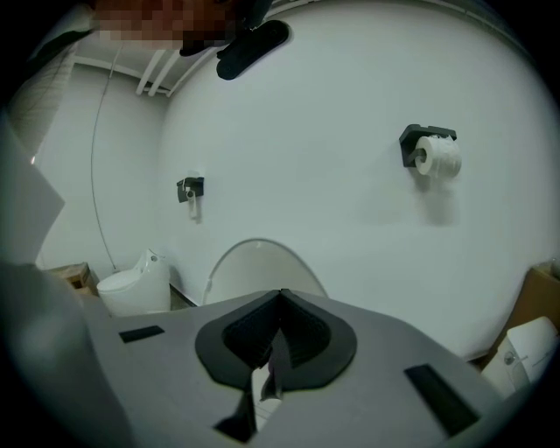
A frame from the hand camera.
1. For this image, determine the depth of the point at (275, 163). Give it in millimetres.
About 493 mm
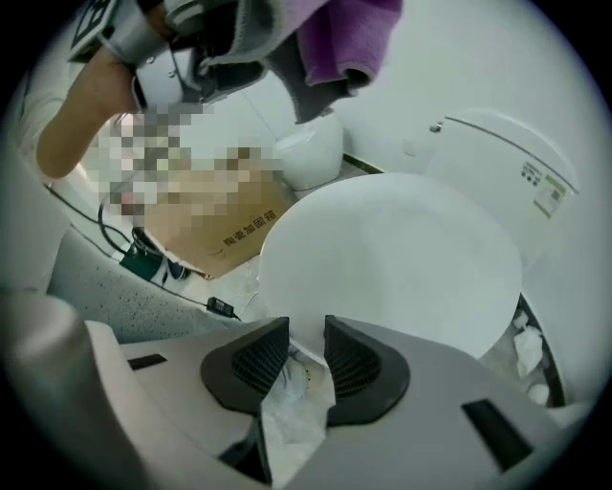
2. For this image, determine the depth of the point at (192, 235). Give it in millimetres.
About 654 mm
